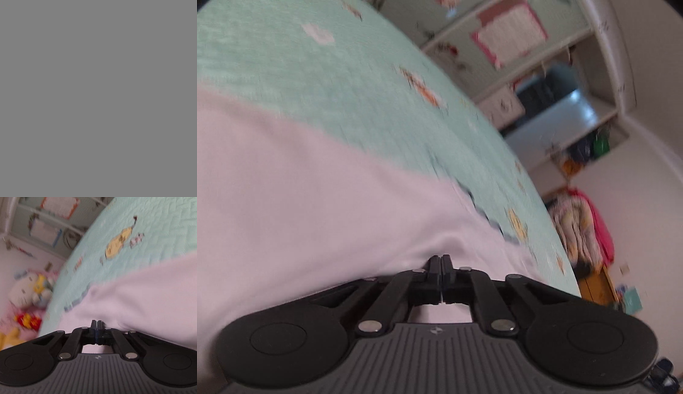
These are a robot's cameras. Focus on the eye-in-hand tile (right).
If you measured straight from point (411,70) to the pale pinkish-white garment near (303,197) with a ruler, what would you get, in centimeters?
My estimate is 42.4cm.
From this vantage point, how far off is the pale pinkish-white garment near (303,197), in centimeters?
Somewhere near 8.6cm.
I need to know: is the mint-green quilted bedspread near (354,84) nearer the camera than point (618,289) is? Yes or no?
Yes
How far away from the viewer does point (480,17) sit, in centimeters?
I'd say 133.6cm.
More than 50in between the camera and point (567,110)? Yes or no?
Yes
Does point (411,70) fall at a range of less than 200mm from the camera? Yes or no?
No
